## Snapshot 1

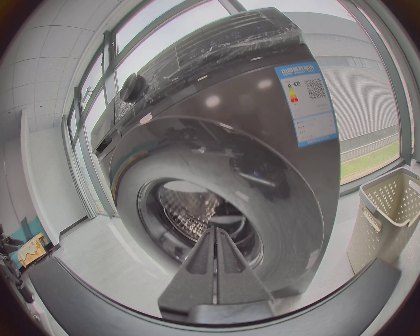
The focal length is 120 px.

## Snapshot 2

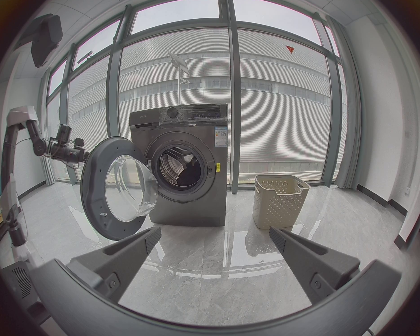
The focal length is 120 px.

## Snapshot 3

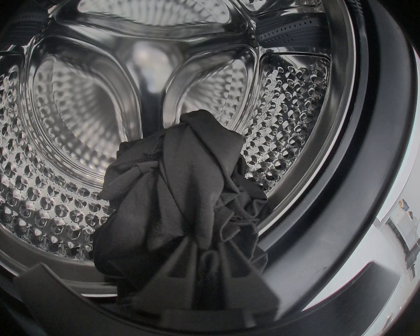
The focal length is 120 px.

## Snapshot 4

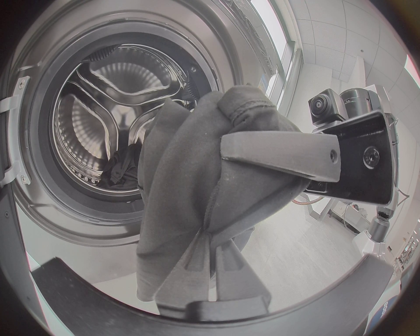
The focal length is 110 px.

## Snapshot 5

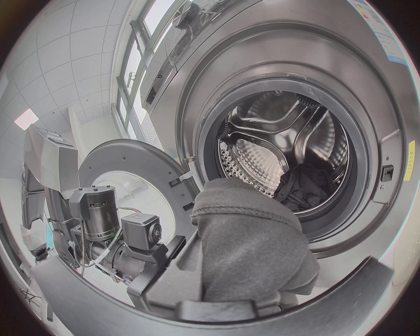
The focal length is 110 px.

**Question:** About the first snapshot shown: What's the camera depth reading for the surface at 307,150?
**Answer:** about 12.5 cm

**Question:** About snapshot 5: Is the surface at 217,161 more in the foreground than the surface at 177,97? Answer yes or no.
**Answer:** no

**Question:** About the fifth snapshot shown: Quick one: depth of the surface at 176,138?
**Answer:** about 27.7 cm

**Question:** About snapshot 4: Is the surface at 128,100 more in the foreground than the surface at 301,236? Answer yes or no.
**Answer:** yes

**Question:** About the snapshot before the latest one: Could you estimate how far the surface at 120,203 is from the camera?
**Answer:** about 18.6 cm

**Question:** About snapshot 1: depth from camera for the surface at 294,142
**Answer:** about 12.8 cm

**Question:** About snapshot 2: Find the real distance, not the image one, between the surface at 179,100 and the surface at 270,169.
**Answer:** about 130.7 cm

